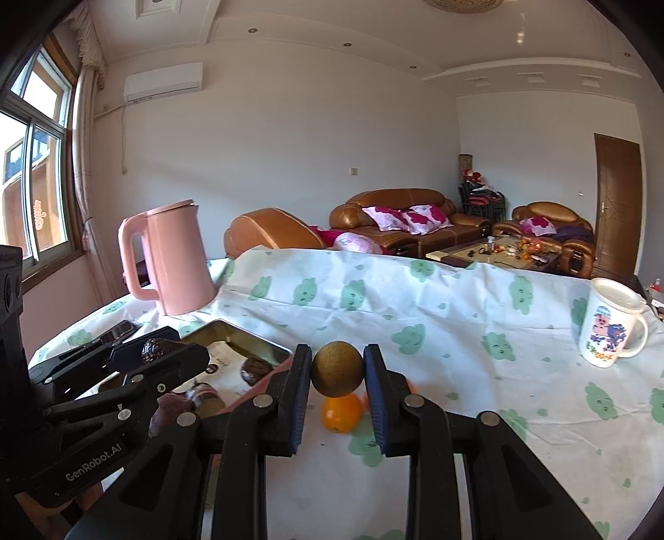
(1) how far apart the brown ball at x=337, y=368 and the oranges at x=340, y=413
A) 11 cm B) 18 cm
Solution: A)
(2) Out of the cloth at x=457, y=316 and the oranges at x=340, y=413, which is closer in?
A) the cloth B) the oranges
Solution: B)
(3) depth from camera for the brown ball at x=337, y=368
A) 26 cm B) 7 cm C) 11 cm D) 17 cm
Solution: C)
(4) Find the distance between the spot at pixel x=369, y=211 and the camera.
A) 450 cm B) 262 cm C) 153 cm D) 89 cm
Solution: B)
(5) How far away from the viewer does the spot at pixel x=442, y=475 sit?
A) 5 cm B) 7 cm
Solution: A)
